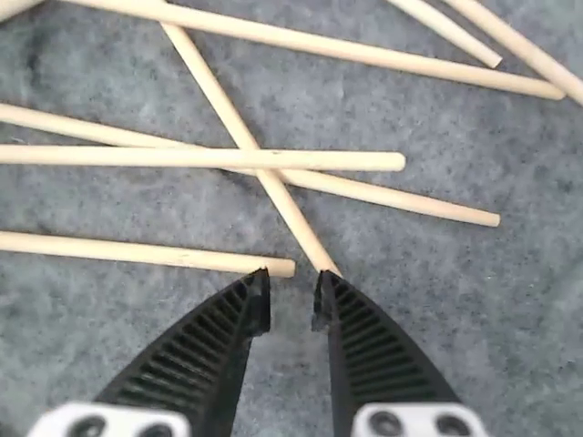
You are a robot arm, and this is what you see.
Tell me the distance from the viewpoint to the spot at (276, 43). Roughly is fine. Answer in a sentence. Answer: Relative to the camera, the spot at (276, 43) sits at a depth of 5in.
which is nearer, the spot at (518, 129) or the spot at (97, 411)
Answer in a sentence. Answer: Comparing the spot at (518, 129) with the spot at (97, 411), the nearer to the camera is the spot at (97, 411).
Tell me how far into the scene the spot at (167, 167) sits, measured from the camera. Roughly is fine. Answer in a sentence. Answer: The range from the camera to the spot at (167, 167) is 5in.
Can you measure the spot at (518, 129) to the spot at (281, 410)? Roughly is fine. Answer in a sentence. Answer: The Euclidean distance from the spot at (518, 129) to the spot at (281, 410) measures 5in.
Estimate the camera's range to the spot at (281, 410). Roughly is fine. Tell me briefly. Answer: From the lens, the spot at (281, 410) is about 5in away.
Depth of the spot at (166, 31) from the viewer? Roughly is fine. Answer in a sentence. Answer: From the look of it, the spot at (166, 31) is 5in from the camera.
Estimate how far from the lens the spot at (139, 112) is. Roughly is fine. Tell me briefly. Answer: The spot at (139, 112) sits 5in from the camera.
How far is the spot at (139, 112) to the spot at (97, 411)? Roughly is fine. Answer in a sentence. Answer: A string stretched from the spot at (139, 112) to the spot at (97, 411) would measure 4in.
